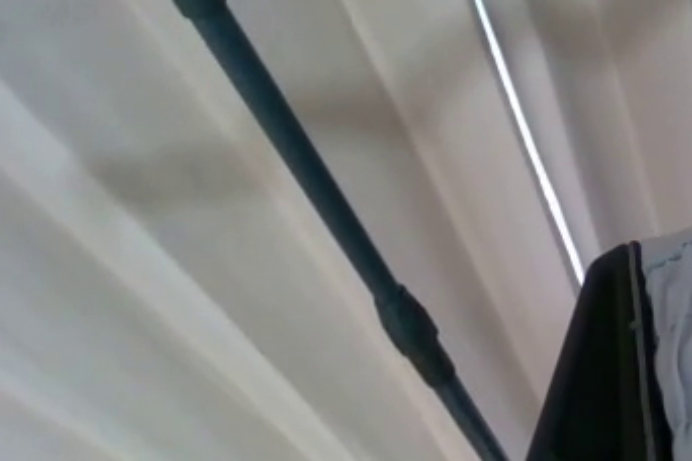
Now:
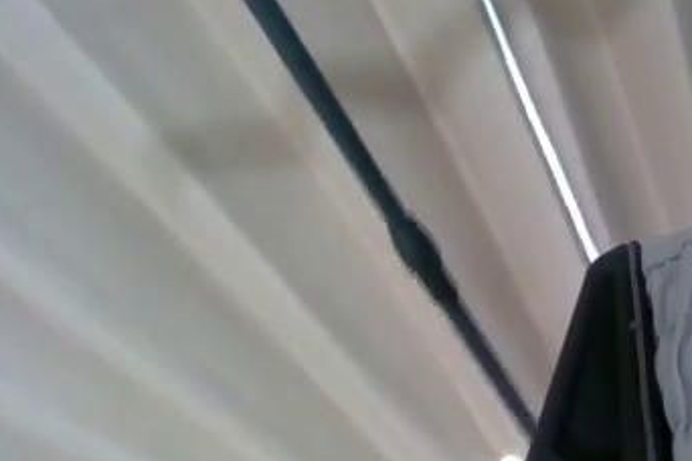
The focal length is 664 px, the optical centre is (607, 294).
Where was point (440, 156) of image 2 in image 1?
[423, 191]
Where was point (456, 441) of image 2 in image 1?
out of view
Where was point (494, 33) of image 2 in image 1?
[492, 57]
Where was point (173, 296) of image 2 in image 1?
[106, 340]
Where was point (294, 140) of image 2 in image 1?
[253, 170]
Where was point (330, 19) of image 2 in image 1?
[300, 34]
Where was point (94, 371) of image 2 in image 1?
[9, 422]
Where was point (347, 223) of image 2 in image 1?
[313, 262]
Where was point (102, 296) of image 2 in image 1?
[18, 340]
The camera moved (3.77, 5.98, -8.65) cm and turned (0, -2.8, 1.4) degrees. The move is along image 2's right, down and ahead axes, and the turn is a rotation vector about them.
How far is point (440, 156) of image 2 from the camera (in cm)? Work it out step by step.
In image 1: (423, 191)
Lens distortion: small
Without the rotation = (423, 191) rotated by (0, 2.8, -1.4) degrees = (455, 196)
Shift in y = 196 − 156 = 40 px
Pixels from centre = 196 − 294 = -98 px
Depth = (focal length × move down − pixels from centre × move ahead) ÷ shift = (664 × 5.98 − (-98) × (-8.65)) ÷ 40 = (3970.72 − 847.7) ÷ 40 = 3123.02 ÷ 40 = 78.1 cm
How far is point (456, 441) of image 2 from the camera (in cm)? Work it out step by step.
In image 1: out of view, so can't triangulate
Depth by eye ≈ 112.3 cm
